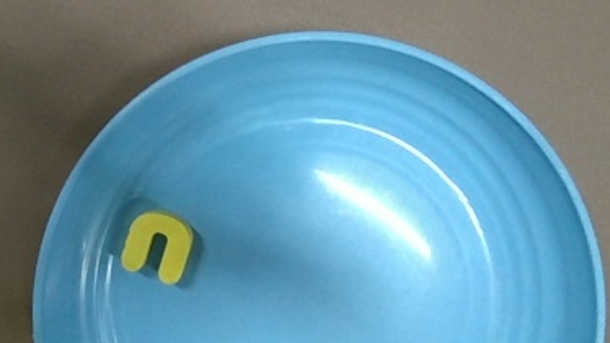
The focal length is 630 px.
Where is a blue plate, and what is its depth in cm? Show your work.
Pixel: (499, 291)
Edge pixels: (35, 284), (604, 284)
Size in pixels = 604 - 35 = 569 px
Real size ≈ 19.4 cm
Distance = focal length × real size / size in pixels = 630 × 19.4 / 569 = 21.5 cm
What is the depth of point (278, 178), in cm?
23.2
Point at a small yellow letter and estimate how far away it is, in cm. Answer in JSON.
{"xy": [173, 227], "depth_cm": 22.8}
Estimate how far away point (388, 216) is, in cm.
23.3
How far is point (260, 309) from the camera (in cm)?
23.4
